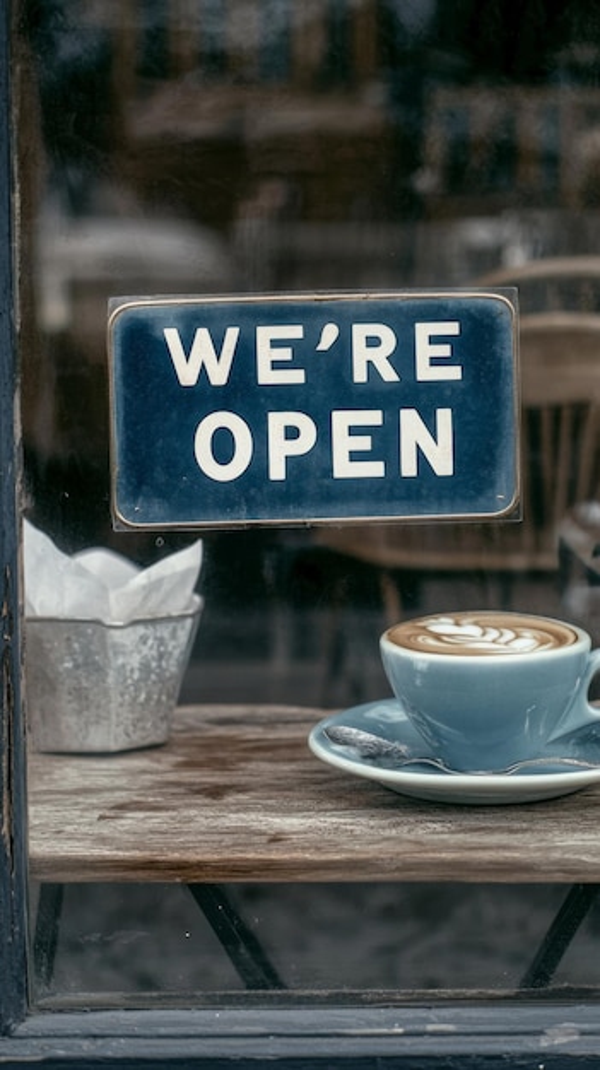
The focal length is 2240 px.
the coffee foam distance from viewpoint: 106.2 centimetres
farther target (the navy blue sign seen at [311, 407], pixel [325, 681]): pixel [325, 681]
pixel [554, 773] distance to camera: 102.4 centimetres
